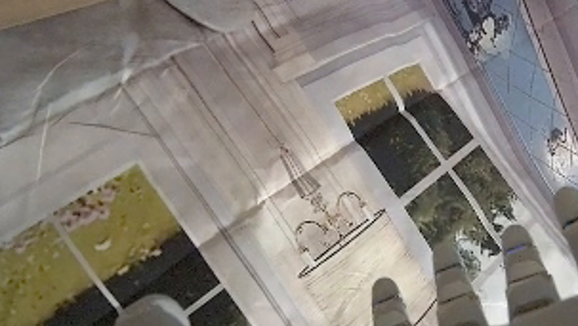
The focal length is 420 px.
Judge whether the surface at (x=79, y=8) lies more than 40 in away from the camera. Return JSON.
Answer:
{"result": false}
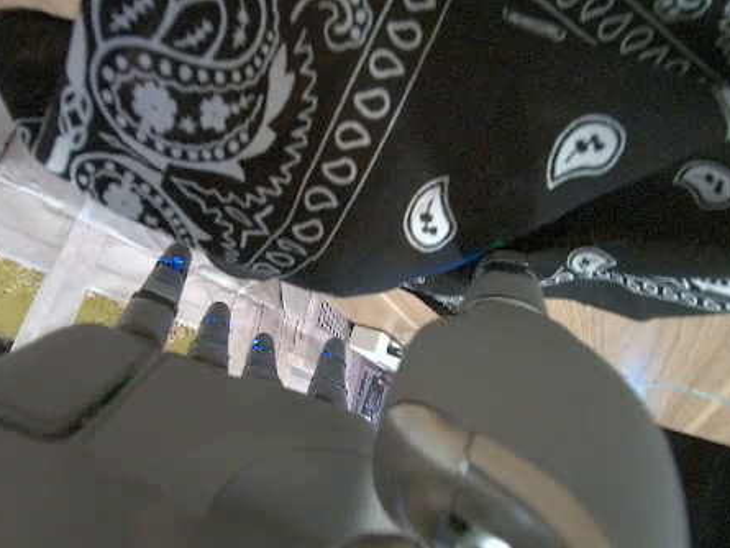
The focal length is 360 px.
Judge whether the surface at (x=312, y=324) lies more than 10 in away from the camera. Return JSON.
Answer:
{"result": true}
